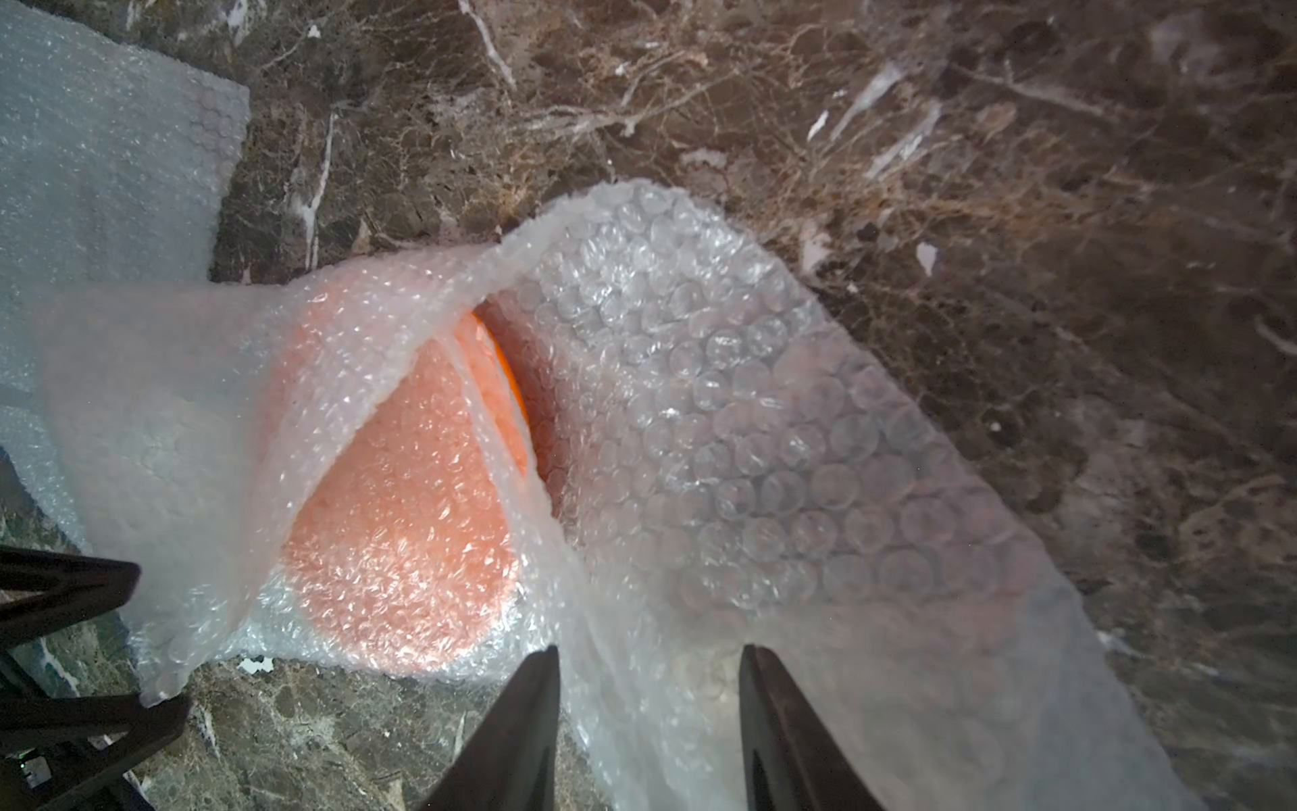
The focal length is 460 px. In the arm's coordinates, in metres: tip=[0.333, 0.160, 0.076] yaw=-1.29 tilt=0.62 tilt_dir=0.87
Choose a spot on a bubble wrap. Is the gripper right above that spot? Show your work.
Bubble wrap: at (750, 499)
Going straight down, the gripper lands at: (705, 594)
Offset right in the image ≈ 0.013 m
Offset up in the image ≈ 0.028 m
Image right, in the arm's axes = (cos(yaw), sin(yaw)) = (cos(-1.29), sin(-1.29)) = (0.277, -0.961)
Image up, in the arm's axes = (-sin(yaw), cos(yaw)) = (0.961, 0.277)
Move = offset right × image right + offset up × image up = 0.013 × (0.277, -0.961) + 0.028 × (0.961, 0.277) = (0.031, -0.005) m
New position = tip + move = (0.333, 0.160) + (0.031, -0.005) = (0.364, 0.155) m
Length of the move = √(0.031² + (-0.005)²) = 0.031 m
Lined up (within 0.02 m)? 0.031 ≥ 0.02, so no
